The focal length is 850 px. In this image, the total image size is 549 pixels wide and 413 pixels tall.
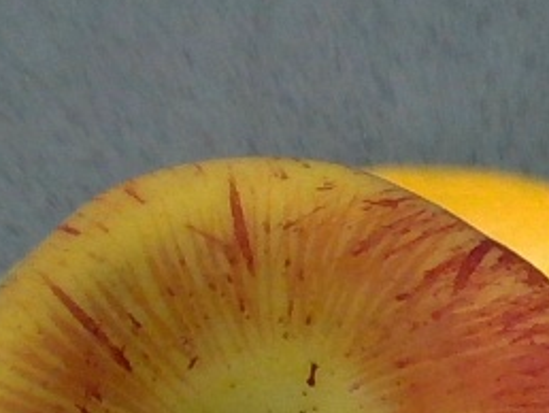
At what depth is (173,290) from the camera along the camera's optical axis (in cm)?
7.0

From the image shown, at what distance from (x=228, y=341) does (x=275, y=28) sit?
21.8 cm

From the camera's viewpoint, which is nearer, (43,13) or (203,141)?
(203,141)

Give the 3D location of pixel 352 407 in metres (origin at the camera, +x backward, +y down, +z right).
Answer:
(-0.068, 0.016, 0.006)

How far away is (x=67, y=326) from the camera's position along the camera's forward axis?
6.8 cm

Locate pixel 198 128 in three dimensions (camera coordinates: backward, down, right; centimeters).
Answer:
(-25.1, -2.3, -2.3)

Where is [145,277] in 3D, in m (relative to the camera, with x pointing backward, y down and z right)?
(-0.071, 0.006, -0.011)

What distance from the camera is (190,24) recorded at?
27.6 centimetres

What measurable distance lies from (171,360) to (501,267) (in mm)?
28

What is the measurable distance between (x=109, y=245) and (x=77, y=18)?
0.221 metres

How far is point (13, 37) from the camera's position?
270 millimetres

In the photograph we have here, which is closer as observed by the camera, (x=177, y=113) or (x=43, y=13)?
(x=177, y=113)

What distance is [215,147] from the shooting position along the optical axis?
247 mm

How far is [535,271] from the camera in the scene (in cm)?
7.5

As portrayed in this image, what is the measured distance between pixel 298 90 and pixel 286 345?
0.648 feet

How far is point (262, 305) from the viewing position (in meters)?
0.070

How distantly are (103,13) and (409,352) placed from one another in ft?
0.761

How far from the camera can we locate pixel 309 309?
70mm

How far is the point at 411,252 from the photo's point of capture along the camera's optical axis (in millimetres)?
73

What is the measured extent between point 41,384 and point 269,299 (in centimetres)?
2.0
